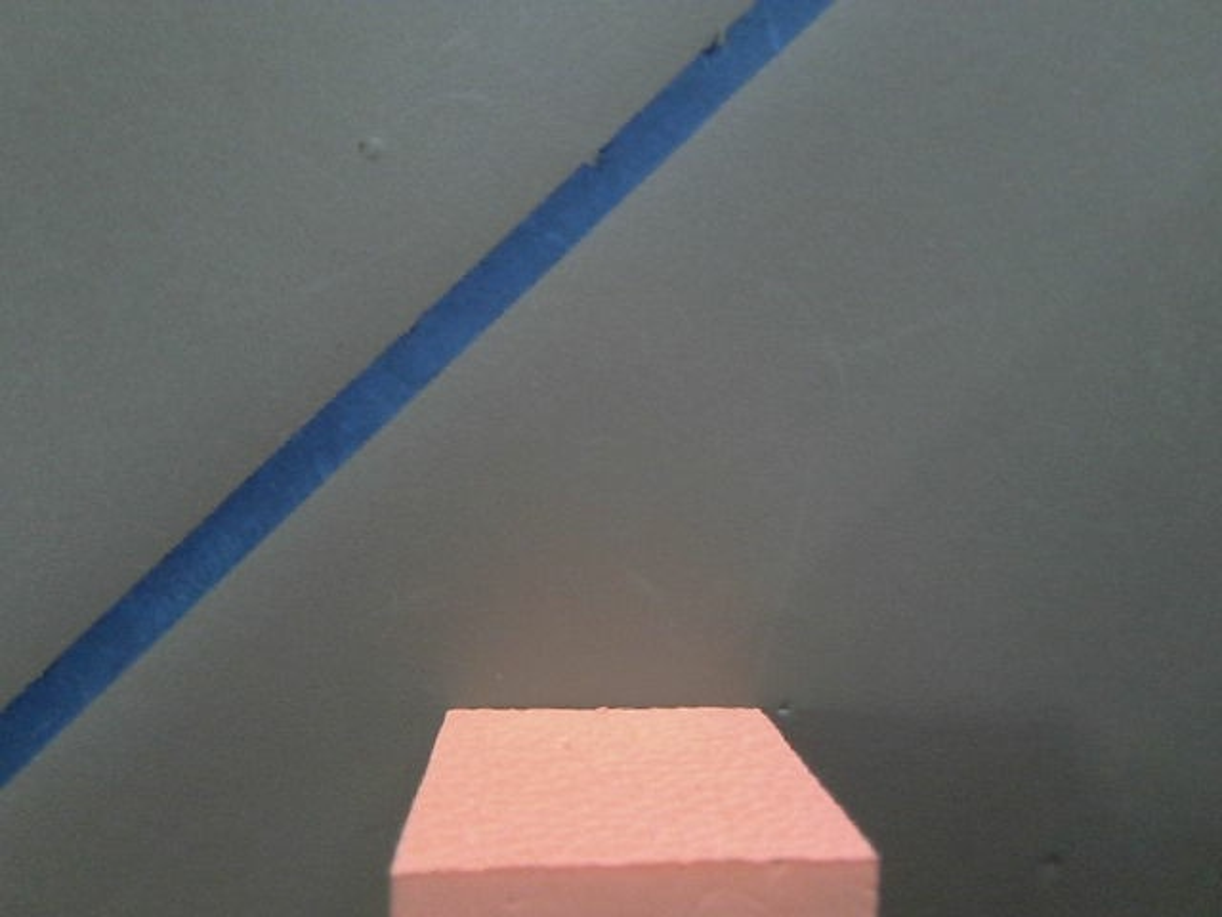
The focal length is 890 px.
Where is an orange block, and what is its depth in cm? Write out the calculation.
Position in the image: (631, 812)
Opposite edges: (409, 811), (844, 811)
Size in the image = 844 - 409 = 435 px
True size: about 6.0 cm
Distance = focal length * true size / size in the image = 890 * 6.0 / 435 = 12.3 cm
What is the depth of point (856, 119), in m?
0.168
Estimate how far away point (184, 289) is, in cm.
15.7
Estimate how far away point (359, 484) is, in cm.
16.0
